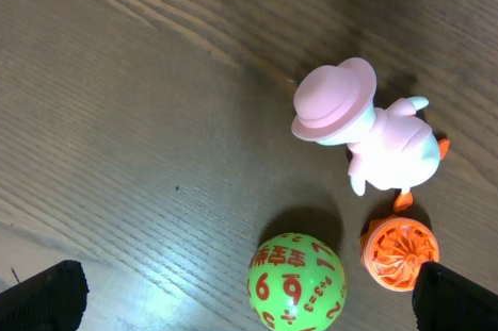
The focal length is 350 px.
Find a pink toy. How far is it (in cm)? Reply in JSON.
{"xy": [398, 152], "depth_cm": 22.2}
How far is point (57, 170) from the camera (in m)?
0.27
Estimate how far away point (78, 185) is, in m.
0.27
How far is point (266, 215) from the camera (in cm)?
26.8
